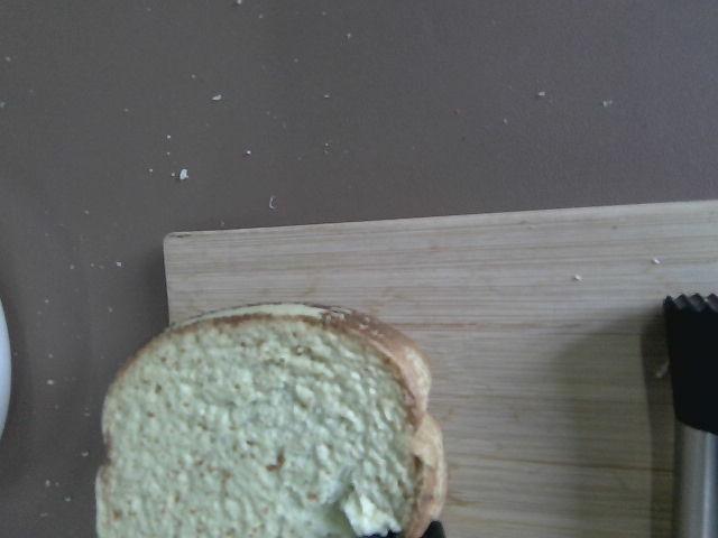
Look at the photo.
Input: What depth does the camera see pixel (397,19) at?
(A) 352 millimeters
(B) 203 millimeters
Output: B
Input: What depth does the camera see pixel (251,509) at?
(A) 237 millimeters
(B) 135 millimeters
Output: B
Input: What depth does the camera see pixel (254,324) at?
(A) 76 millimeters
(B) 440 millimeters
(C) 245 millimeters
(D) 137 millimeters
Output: D
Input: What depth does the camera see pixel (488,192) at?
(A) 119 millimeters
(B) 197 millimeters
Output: B
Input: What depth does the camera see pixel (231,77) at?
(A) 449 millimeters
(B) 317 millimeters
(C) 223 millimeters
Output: C
